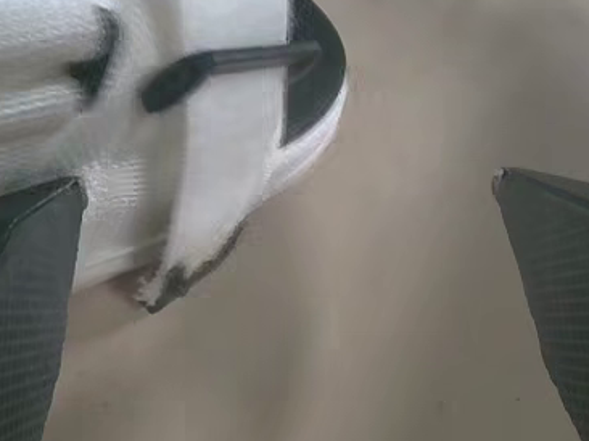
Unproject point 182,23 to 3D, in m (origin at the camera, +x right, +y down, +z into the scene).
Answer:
(-0.017, -0.030, 0.092)

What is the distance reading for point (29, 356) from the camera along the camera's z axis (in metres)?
0.07

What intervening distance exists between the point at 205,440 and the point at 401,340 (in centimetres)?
5.3

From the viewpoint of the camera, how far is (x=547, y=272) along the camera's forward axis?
0.09 meters

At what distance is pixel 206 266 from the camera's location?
0.474ft

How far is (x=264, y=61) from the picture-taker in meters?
0.10

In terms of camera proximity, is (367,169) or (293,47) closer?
(293,47)

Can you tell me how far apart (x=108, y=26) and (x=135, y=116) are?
1.9 centimetres

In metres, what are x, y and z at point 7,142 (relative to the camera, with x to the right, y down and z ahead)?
(-0.038, -0.010, 0.081)

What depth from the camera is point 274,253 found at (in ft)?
0.51

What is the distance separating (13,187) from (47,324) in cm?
2.2

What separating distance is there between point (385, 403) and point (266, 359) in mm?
27

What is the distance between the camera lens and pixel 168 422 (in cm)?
12.4

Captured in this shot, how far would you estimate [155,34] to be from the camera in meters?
0.10

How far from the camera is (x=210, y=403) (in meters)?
0.13

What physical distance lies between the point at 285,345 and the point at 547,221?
7.0 centimetres

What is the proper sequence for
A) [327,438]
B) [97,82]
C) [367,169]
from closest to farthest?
[97,82] < [327,438] < [367,169]

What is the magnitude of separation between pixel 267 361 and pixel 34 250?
73mm

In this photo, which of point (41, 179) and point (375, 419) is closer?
point (41, 179)

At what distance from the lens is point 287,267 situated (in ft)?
0.51

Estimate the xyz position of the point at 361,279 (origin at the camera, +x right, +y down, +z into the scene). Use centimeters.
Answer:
(1.6, 1.4, 16.1)

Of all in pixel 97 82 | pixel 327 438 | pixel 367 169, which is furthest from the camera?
pixel 367 169

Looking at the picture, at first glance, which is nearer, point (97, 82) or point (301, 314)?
point (97, 82)
